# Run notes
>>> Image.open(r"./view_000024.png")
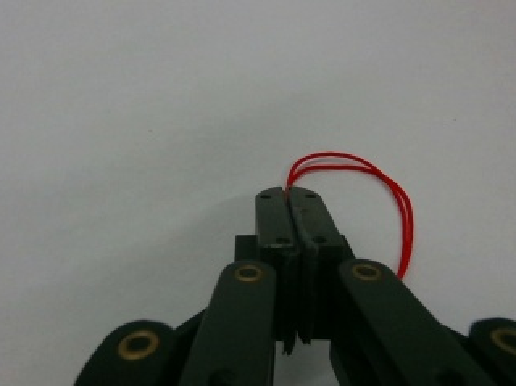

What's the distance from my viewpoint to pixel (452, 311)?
From the viewpoint of this photo, pixel (452, 311) is 10.3 cm away.
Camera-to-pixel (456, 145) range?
Along the camera's viewing axis, pixel (456, 145) is 12.9 cm out.
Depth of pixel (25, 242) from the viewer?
The camera sees pixel (25, 242) at a depth of 11.3 cm.
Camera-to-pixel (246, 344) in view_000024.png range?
Pixel (246, 344) in view_000024.png is at a depth of 5.3 cm.
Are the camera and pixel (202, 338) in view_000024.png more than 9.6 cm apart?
No.
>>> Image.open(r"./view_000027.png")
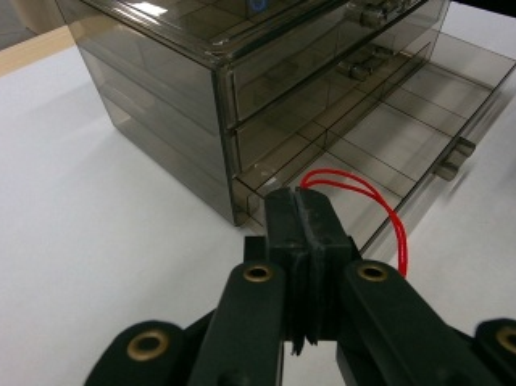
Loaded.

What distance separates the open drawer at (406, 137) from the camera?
The open drawer at (406, 137) lies at roughly 24.9 cm from the camera.
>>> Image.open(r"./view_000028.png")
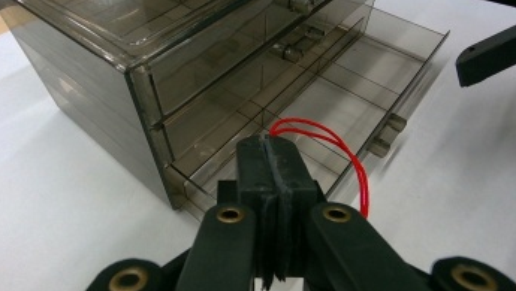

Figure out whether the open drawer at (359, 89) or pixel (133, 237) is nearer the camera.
Weighing pixel (133, 237) against the open drawer at (359, 89) for camera distance, the nearer is pixel (133, 237).
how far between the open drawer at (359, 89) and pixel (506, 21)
Going straight from the open drawer at (359, 89) to pixel (506, 21) covers 19.3 cm.
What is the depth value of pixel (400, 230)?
Along the camera's viewing axis, pixel (400, 230) is 19.1 cm out.
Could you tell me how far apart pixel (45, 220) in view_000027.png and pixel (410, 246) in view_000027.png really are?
The straight-line distance between pixel (45, 220) in view_000027.png and pixel (410, 246) in view_000027.png is 21.7 cm.
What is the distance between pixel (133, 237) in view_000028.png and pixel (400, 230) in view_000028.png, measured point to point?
The distance of pixel (133, 237) in view_000028.png from pixel (400, 230) in view_000028.png is about 15.1 cm.
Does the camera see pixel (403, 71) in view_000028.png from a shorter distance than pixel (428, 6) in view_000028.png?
Yes.
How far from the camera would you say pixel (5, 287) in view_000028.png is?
From the lens, pixel (5, 287) in view_000028.png is about 16.0 cm away.
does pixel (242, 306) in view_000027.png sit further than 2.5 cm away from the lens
Yes.
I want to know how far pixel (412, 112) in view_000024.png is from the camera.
Pixel (412, 112) in view_000024.png sits 13.6 cm from the camera.
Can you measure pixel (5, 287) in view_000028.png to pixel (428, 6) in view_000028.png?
The 3D distance between pixel (5, 287) in view_000028.png and pixel (428, 6) in view_000028.png comes to 42.3 cm.
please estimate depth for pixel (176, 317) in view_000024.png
Along the camera's viewing axis, pixel (176, 317) in view_000024.png is 10.3 cm out.
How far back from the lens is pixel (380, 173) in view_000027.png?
The camera is separated from pixel (380, 173) in view_000027.png by 22.9 cm.
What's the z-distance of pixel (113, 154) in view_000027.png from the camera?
As far as I can tell, pixel (113, 154) in view_000027.png is 24.9 cm from the camera.
